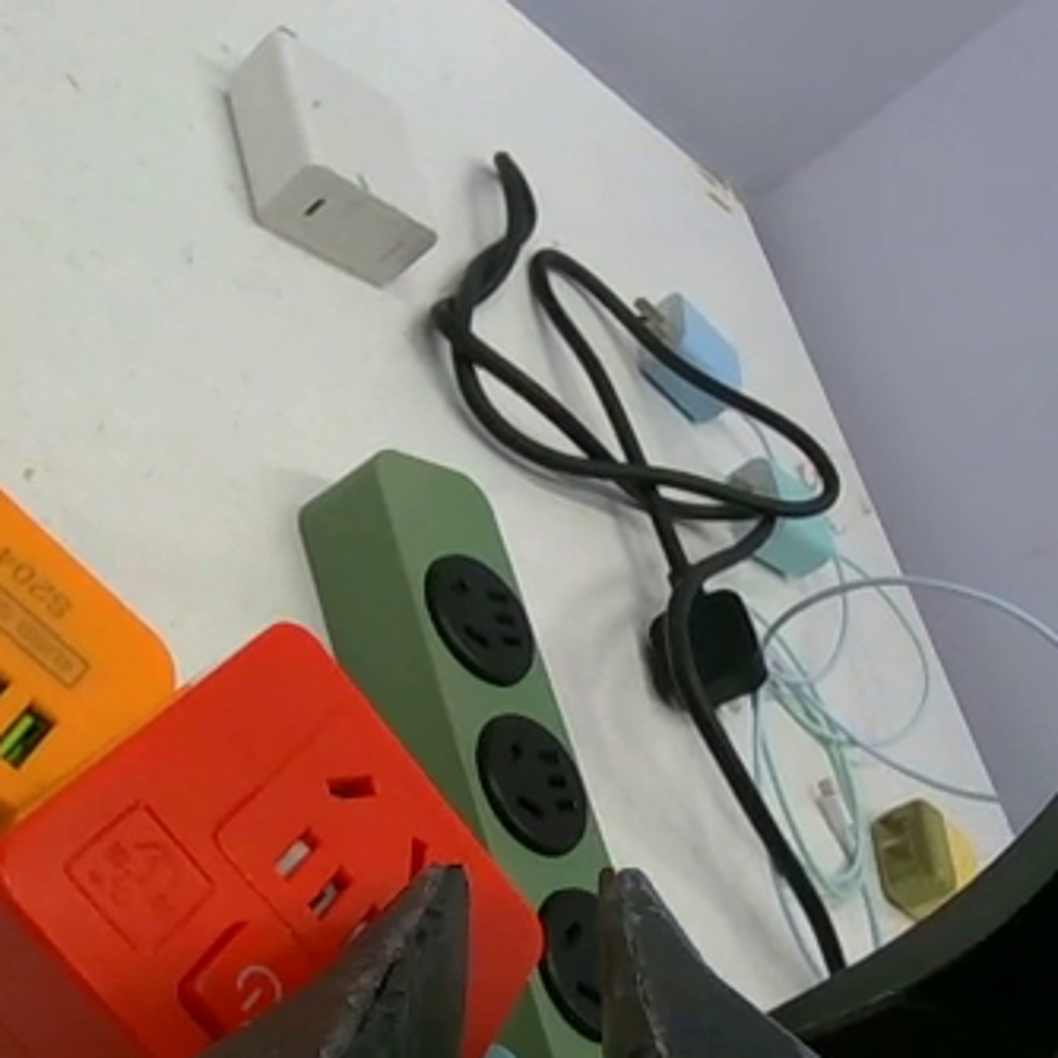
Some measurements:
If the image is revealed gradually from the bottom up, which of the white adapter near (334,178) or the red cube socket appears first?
the red cube socket
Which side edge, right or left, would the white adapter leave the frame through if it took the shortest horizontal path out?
left
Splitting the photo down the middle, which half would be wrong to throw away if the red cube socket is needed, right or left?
left
